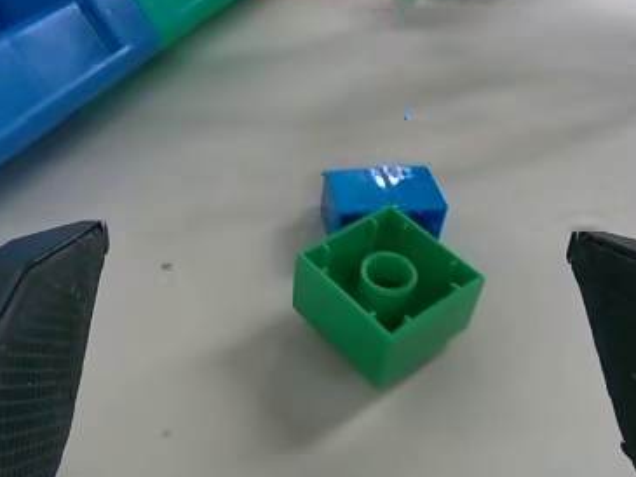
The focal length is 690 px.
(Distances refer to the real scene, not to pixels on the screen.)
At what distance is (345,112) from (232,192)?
0.196ft

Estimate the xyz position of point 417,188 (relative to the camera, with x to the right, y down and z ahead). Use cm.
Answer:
(2.7, -1.4, 18.9)

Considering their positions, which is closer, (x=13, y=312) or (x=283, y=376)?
(x=13, y=312)

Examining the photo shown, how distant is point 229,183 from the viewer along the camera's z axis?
211 mm

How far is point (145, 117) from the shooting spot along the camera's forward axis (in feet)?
0.765

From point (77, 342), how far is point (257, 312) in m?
0.087

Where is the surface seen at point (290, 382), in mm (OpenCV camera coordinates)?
(-6, 33, 159)

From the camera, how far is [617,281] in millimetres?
92

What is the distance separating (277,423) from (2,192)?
4.37 inches

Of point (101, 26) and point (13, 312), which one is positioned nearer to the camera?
point (13, 312)

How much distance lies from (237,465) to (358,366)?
0.035 m

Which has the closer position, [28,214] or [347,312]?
[347,312]

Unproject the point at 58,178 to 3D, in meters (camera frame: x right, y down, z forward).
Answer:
(-0.079, -0.018, 0.206)

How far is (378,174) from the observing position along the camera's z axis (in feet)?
0.633

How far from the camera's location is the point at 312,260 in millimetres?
160

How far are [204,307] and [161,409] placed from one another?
0.102 ft

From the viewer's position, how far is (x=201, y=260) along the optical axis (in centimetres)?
18.6

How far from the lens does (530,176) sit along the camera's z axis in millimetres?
224

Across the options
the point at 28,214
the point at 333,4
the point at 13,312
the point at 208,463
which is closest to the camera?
the point at 13,312

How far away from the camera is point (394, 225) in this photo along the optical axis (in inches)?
6.68

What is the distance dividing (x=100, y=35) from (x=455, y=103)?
12.8 centimetres

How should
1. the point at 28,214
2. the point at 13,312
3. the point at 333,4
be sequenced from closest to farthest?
the point at 13,312, the point at 28,214, the point at 333,4

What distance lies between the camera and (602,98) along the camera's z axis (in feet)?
0.862
